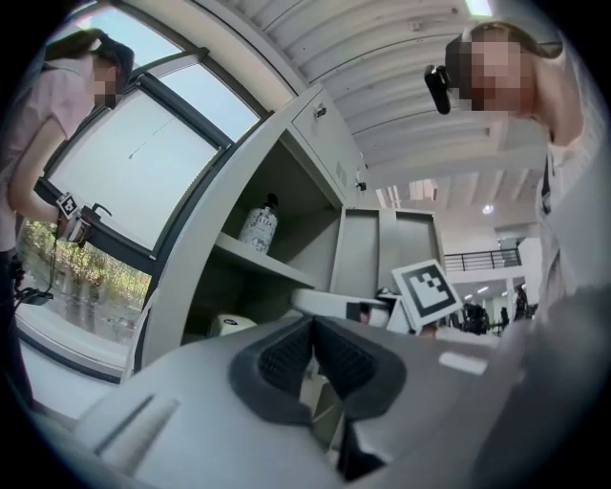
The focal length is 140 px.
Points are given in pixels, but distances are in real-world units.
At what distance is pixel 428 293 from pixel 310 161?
0.940ft

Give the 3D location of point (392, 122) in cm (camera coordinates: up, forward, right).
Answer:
(117.0, 100.7, 82.0)

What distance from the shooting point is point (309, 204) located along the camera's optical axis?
0.41 meters

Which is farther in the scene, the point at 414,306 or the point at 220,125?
the point at 220,125

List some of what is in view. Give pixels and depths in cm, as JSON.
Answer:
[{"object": "small white rectangular box", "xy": [226, 325], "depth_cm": 20.9}]

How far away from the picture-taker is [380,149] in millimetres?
1313

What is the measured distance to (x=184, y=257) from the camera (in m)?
0.10

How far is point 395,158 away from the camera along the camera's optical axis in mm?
1344

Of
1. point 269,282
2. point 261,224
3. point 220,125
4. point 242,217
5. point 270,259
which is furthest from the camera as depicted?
point 220,125

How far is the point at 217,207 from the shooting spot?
0.12 metres

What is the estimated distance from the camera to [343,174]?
38.2cm

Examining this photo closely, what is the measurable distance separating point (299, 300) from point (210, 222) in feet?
0.38

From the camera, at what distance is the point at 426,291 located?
0.12 metres

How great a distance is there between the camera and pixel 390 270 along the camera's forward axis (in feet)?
0.87

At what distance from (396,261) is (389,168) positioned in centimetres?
166.2

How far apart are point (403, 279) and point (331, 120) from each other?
0.48 meters

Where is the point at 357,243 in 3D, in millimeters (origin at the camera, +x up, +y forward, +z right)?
(5, 328, 119)

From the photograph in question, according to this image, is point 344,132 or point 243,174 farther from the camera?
point 344,132
